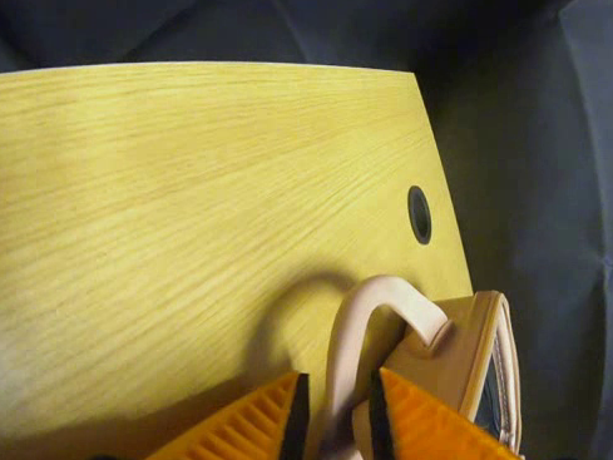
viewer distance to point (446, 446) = 0.09 m
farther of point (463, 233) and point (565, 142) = point (463, 233)
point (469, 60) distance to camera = 0.35 m
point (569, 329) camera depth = 0.43 m
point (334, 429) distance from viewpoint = 0.13 m
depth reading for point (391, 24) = 0.37 m
